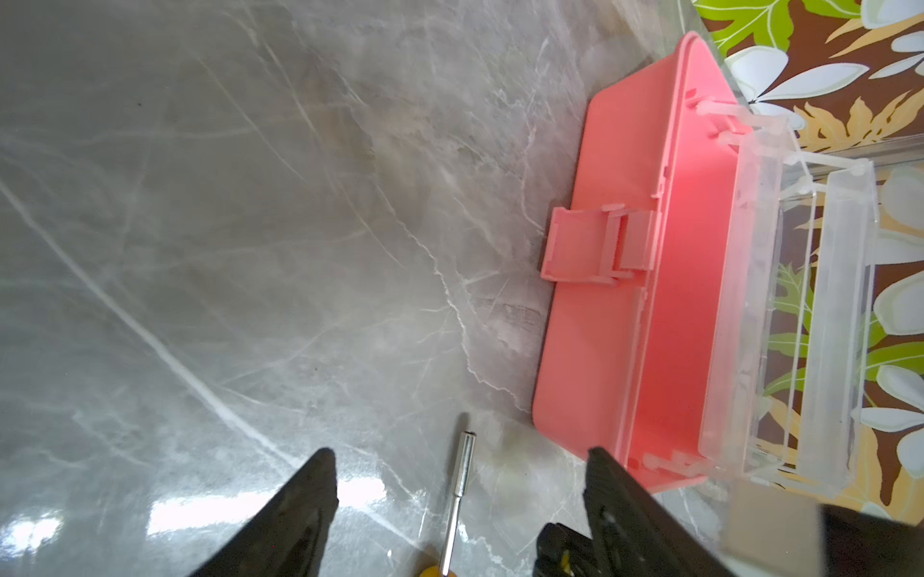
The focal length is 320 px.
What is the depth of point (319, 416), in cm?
15.3
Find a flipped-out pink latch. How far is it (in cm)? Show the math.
Location: (601, 243)
Opposite edges: (547, 240), (654, 246)
Size in the image = √((654 − 547)² + (246 − 240)²) = 107 px
Actual size ≈ 6.5 cm
Depth = focal length × actual size / size in the image = 320 × 6.5 / 107 = 19.4 cm
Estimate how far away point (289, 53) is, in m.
0.140
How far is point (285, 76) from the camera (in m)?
0.139
